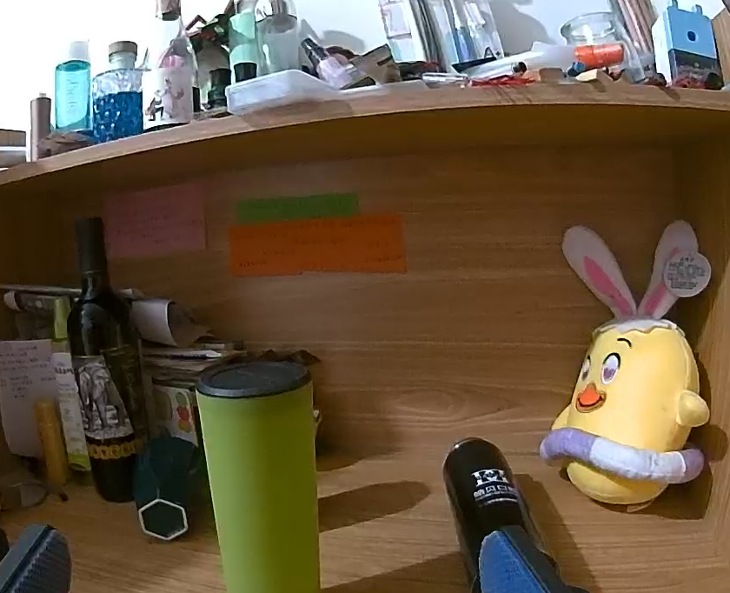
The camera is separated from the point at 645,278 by 22 in.
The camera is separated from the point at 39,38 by 26 in.
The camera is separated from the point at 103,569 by 14 in.
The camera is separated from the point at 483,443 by 19 in.
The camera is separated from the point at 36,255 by 24 in.
